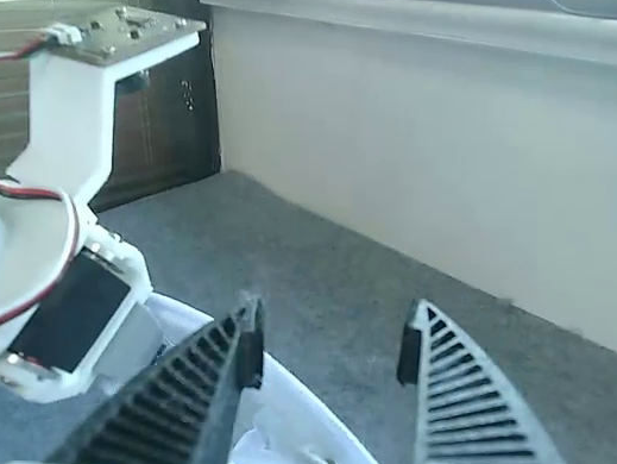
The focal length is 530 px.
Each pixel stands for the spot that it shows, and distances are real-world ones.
The point at (490, 140) and the point at (603, 22): distance? Roughly is fine.
Approx. 6in.
So how far away from us is the point at (490, 140) in this picture? Roughly is fine.
Approx. 19in.
how far away is the point at (603, 22) from the camera in this shot
Roughly is fine.
Approx. 14in.
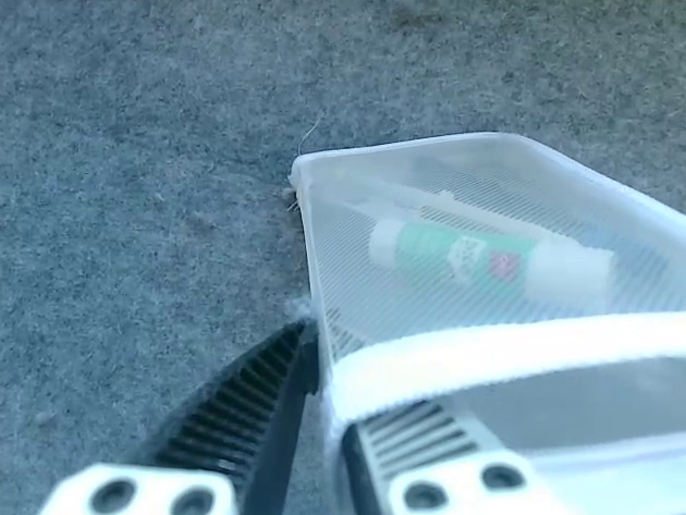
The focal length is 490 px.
The point at (86, 269) and the point at (280, 26): distance? Roughly is fine.
Approx. 8in.
So how far away from us is the point at (10, 329) in this picture? Roughly is fine.
Approx. 11in.
how far away is the point at (86, 269) from the camera in this shot
Roughly is fine.
Approx. 12in.
